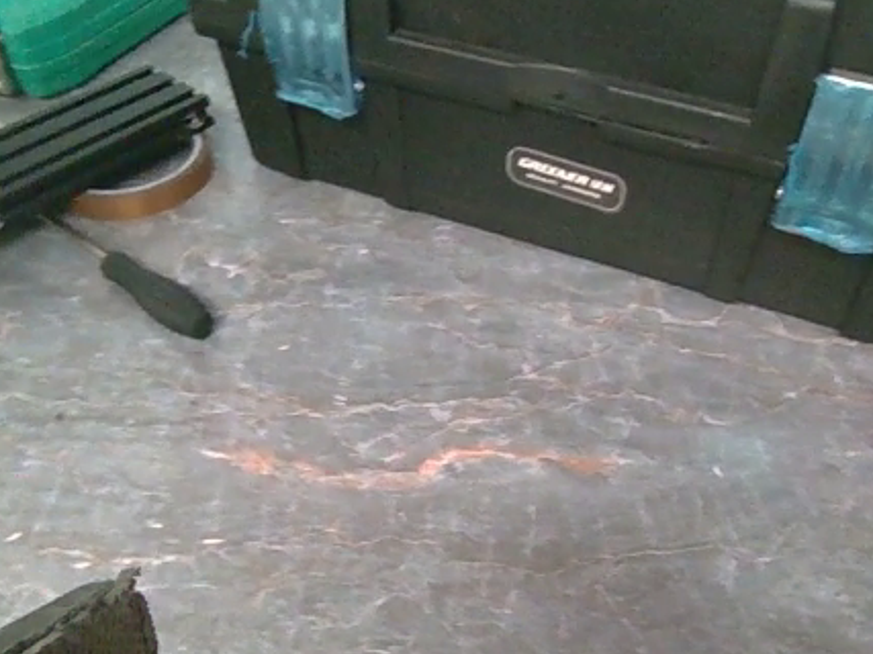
jaw tips to the black toolbox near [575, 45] forward along the tool axis (centimetres):
28.1
jaw tips to the screwdriver near [170, 303] forward along the tool axis (centimetres):
27.0
sideways move to the screwdriver near [170, 303] (centimetres; count right as positive):
-16.2
left or right from the fingertips to the black toolbox:
right
gripper line to the black toolbox, vertical (wrist cam) (centimetres; positive means up):
3.3
